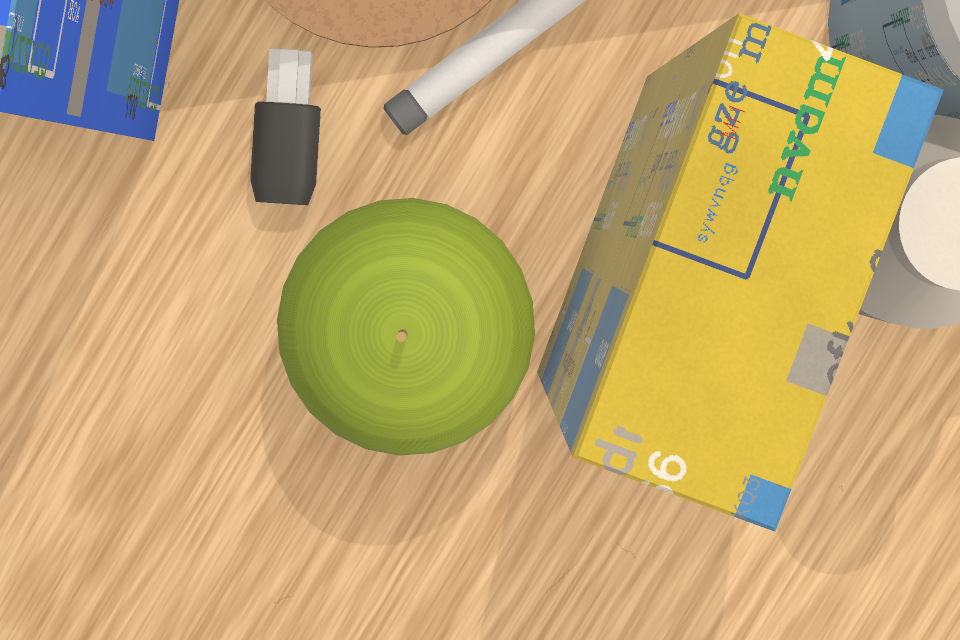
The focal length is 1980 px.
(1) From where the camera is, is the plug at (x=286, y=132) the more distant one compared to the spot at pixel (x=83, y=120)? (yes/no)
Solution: Yes.
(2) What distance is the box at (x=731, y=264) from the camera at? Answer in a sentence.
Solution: The z-distance from the camera to the box at (x=731, y=264) is 0.375 m.
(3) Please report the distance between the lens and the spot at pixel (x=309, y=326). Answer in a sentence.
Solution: The image puts the spot at pixel (x=309, y=326) at a depth of 0.511 m.
